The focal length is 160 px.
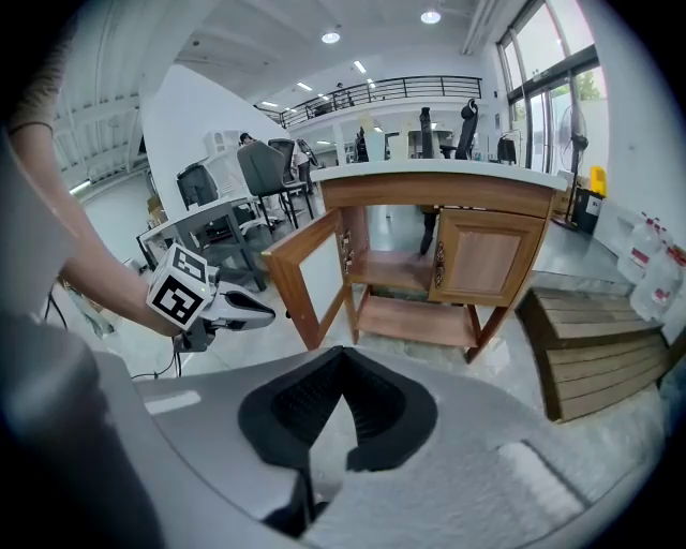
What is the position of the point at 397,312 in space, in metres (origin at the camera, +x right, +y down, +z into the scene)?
(0.269, 0.208, 0.766)

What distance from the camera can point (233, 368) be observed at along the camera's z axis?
2.396 feet

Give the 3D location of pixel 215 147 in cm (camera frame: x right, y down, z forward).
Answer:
(-233.8, -227.2, 208.2)

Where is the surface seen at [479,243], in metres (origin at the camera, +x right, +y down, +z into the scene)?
(0.338, -0.066, 0.328)

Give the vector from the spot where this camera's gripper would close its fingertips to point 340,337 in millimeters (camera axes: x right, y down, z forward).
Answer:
(-7, 311, 738)

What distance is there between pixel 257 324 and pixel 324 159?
7.354m

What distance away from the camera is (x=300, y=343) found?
85.1 centimetres

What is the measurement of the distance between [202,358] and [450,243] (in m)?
1.397

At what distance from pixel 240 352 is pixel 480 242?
3.967 feet

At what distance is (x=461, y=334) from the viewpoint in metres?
0.595

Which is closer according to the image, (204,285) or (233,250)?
(204,285)

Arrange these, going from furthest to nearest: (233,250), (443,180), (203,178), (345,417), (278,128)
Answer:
1. (278,128)
2. (203,178)
3. (233,250)
4. (345,417)
5. (443,180)

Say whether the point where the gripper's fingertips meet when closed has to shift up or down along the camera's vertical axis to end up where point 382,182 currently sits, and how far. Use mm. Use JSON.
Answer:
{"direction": "up", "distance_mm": 250}

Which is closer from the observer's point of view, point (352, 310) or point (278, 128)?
point (352, 310)

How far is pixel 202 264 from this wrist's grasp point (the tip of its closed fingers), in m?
0.237

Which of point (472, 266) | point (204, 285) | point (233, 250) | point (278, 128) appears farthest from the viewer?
point (278, 128)

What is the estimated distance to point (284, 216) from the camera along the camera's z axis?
6.734 feet

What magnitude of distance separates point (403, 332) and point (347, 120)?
656.0 cm

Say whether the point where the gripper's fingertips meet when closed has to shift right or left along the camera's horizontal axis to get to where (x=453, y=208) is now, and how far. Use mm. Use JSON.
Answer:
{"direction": "right", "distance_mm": 258}

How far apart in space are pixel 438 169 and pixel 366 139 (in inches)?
15.72

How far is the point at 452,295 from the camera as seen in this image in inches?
16.87

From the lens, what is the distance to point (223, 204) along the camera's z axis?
851 millimetres

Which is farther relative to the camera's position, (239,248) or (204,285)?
(239,248)

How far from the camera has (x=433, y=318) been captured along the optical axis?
692 mm

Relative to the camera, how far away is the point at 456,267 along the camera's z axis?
15.09 inches

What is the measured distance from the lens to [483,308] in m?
0.798

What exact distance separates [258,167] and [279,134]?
4340 mm
